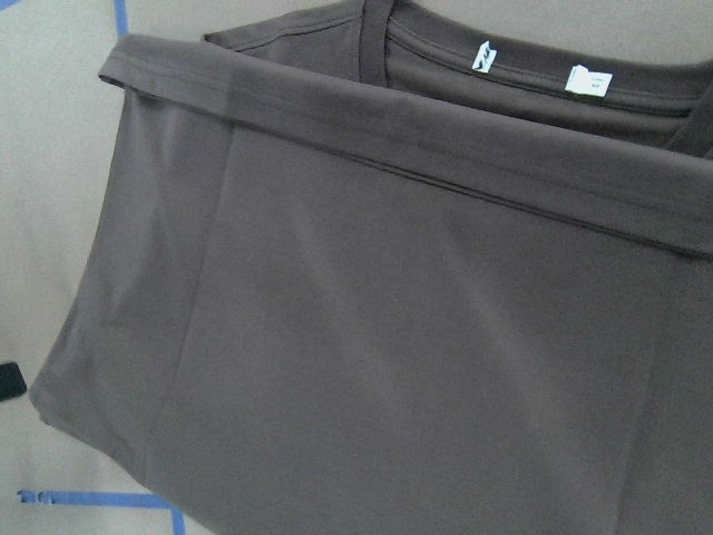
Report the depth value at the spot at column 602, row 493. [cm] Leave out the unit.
25.5

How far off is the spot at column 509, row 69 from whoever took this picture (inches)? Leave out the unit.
10.7

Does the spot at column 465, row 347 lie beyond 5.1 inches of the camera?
Yes

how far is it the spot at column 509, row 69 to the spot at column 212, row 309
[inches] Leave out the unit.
9.0

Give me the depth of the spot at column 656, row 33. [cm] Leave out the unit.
24.8

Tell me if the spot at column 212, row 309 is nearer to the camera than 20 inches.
Yes

